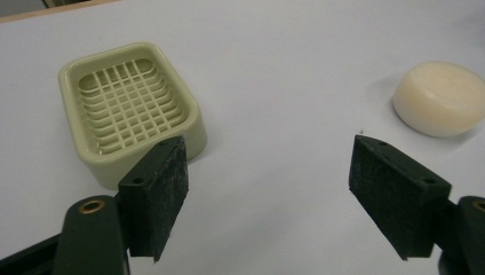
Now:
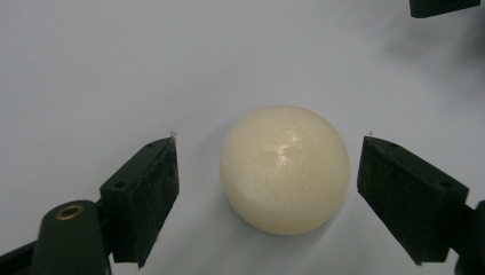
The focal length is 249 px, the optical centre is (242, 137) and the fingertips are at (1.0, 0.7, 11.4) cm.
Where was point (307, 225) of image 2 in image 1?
[465, 124]
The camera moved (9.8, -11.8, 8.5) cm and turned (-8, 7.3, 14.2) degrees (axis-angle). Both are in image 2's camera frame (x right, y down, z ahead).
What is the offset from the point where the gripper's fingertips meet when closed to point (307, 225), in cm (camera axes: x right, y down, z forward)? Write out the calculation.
Same point in image 1: (465, 124)
Lens distortion: small
Without the rotation = (465, 124) rotated by (8, -7.3, -14.2) degrees = (406, 44)
Disparity in y = 44 - 225 = -181 px
Pixels from centre = 44 - 137 = -93 px
Depth = (focal length · move down - pixels from centre · move ahead) / disparity = (249 · (-11.8) - (-93) · 8.5) / (-181) = (-2938.2 - (-790.5)) / (-181) = -2147.7 / (-181) = 11.9 cm
Right of the camera = (x - centre x) · depth / focal length = (307 - 242) · 11.9 / 249 = 3.1 cm
Down from the camera = (y - centre y) · depth / focal length = (225 - 137) · 11.9 / 249 = 4.2 cm
Offset = (right, down, depth) - fingertips = (3.1, 4.2, 11.9) - (1.0, 0.7, 11.4) = (2.1, 3.5, 0.5) cm
Between the fingers? no
